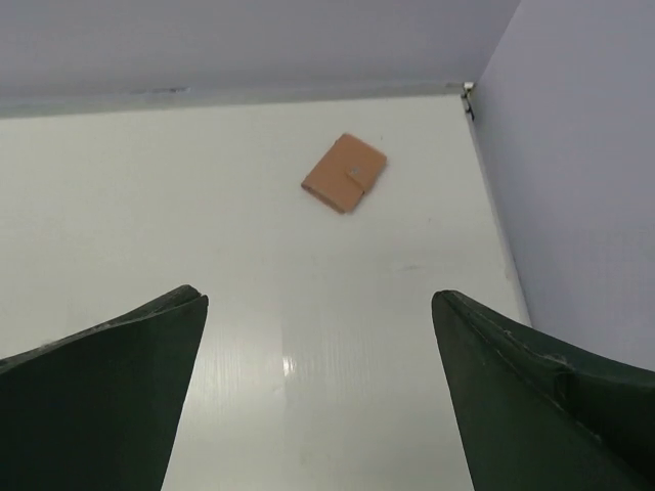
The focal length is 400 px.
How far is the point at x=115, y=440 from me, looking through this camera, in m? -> about 0.087 m
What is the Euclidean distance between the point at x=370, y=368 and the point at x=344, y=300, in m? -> about 0.090 m
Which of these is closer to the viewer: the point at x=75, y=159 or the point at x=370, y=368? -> the point at x=370, y=368
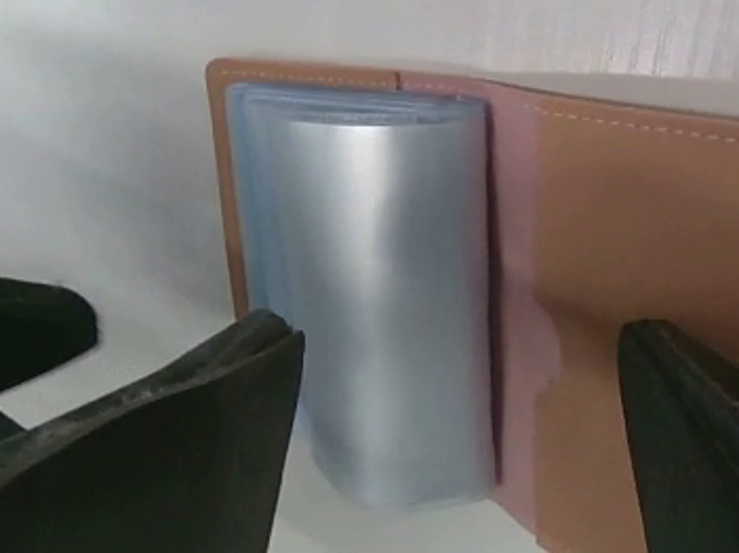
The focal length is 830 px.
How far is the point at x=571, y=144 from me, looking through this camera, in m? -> about 0.150 m
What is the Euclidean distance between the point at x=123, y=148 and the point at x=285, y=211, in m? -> about 0.099 m
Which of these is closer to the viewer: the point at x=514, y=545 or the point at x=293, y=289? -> the point at x=293, y=289
